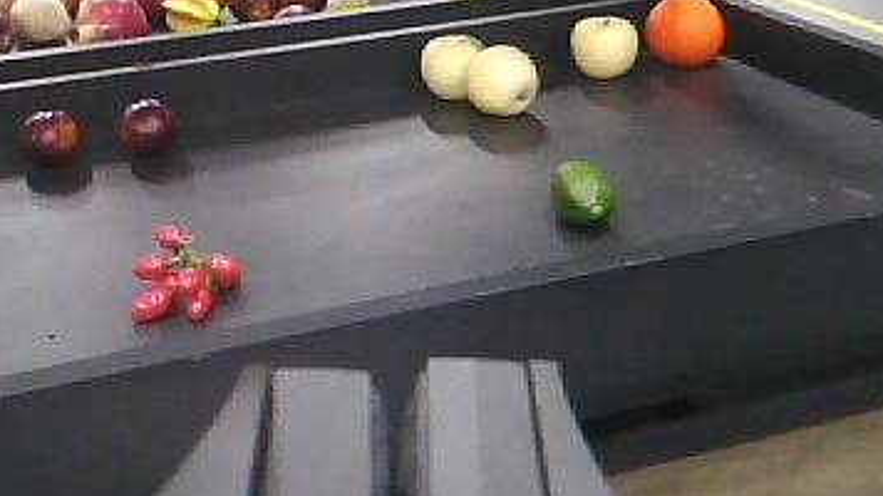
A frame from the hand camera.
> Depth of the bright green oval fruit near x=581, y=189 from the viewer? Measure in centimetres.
105.5 centimetres
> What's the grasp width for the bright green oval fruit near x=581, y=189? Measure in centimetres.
5.3 centimetres
